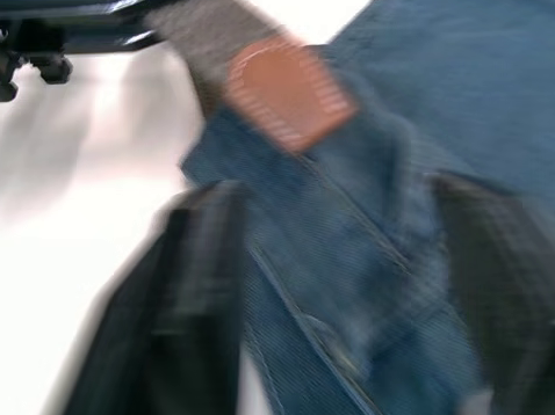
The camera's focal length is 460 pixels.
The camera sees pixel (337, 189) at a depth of 0.19 m.
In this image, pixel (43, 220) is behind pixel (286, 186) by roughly 0.04 m.
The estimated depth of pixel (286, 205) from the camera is 0.19 m.
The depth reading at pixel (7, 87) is 0.18 m.
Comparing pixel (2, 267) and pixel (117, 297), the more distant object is pixel (2, 267).
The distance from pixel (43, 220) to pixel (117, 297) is 0.19 m.
